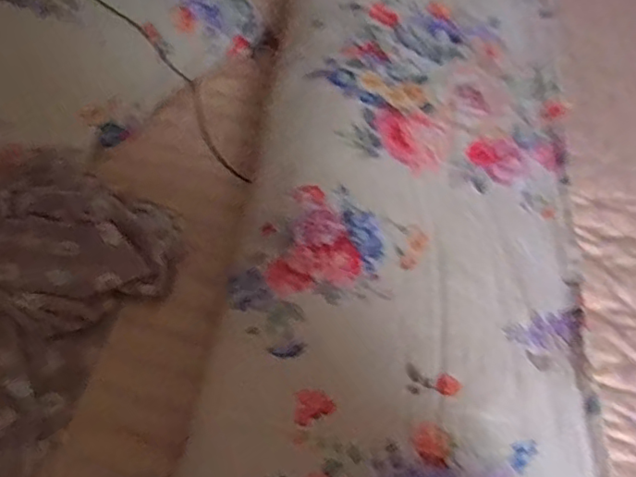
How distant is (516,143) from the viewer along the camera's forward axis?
43.16 inches

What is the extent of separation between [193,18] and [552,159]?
72.4cm

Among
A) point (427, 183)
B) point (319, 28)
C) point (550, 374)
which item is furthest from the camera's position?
point (319, 28)

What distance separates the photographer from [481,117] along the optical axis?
110.2 cm

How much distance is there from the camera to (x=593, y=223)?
1.062m

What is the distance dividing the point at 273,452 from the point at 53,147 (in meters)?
0.660

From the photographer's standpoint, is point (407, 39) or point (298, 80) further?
point (407, 39)

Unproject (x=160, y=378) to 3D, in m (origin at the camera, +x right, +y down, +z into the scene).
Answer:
(-0.233, 0.206, 0.794)

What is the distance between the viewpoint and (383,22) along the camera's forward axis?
1143mm

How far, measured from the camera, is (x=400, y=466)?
71.6cm

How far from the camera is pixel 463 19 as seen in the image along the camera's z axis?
1267mm

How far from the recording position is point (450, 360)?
2.692 ft

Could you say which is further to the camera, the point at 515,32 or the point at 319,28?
the point at 515,32

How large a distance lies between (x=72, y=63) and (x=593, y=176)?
954mm

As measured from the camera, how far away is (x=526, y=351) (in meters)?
0.859

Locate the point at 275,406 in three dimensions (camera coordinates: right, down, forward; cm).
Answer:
(-5.4, 20.9, 69.1)

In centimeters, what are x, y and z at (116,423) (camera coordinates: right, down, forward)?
(-28.6, 26.3, 74.7)

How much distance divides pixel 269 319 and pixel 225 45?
2.236 feet

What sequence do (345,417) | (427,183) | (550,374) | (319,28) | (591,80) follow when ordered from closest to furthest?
(345,417) < (550,374) < (427,183) < (319,28) < (591,80)

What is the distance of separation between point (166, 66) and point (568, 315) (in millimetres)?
827

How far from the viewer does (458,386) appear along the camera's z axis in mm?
801

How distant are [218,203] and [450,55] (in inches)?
21.05
